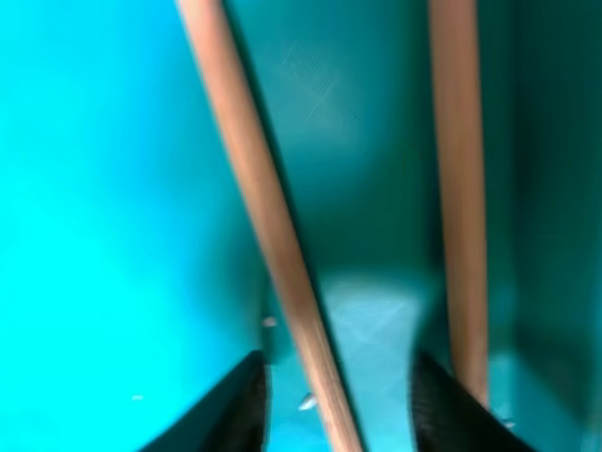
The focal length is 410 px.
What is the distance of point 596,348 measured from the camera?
3.41 inches

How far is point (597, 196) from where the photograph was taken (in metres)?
0.074

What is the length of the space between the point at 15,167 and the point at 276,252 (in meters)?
0.064

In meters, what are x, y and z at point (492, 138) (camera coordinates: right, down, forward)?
(0.037, -0.017, 0.076)

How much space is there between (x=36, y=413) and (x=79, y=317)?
0.048m

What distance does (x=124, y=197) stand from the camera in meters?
0.097

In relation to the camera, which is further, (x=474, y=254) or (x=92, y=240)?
(x=92, y=240)

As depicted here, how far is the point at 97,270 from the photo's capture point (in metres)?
0.109

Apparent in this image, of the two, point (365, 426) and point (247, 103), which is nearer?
point (247, 103)

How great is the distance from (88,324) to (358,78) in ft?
0.321

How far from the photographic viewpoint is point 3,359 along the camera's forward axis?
13.0 centimetres

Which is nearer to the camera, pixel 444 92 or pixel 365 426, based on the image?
pixel 444 92

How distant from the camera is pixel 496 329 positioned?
90 millimetres

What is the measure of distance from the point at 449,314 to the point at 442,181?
0.102 feet

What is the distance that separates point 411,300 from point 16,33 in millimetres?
98

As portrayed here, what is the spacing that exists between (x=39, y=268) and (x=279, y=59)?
0.084m

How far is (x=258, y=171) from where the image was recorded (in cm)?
8.5

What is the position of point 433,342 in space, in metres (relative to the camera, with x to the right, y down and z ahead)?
(0.032, 0.028, 0.095)

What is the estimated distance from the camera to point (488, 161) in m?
0.078

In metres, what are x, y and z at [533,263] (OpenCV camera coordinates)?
(0.050, 0.008, 0.082)

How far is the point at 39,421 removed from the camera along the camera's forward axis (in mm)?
140
